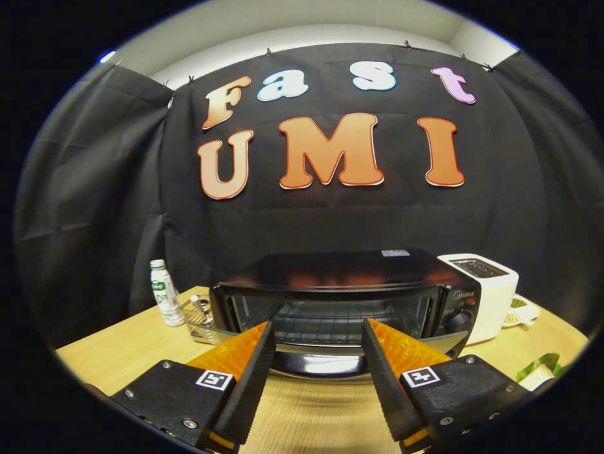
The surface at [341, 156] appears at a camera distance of 62 centimeters.
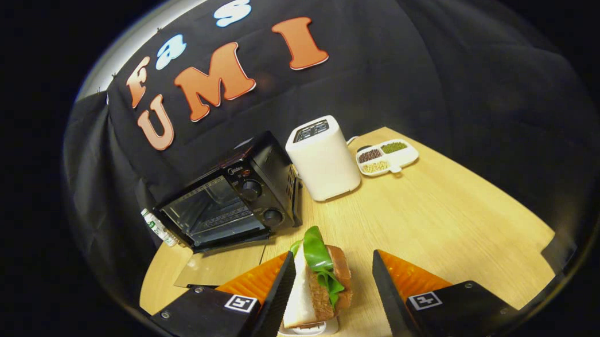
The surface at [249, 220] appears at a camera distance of 38 centimeters.
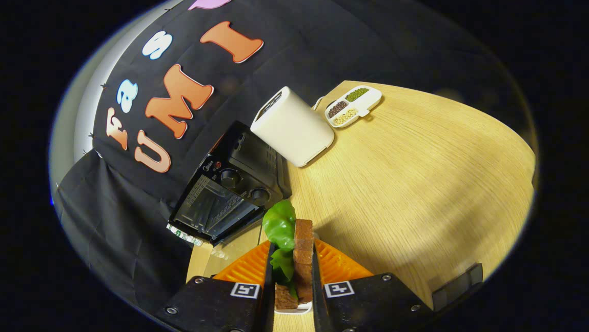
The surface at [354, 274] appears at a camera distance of 8 centimeters.
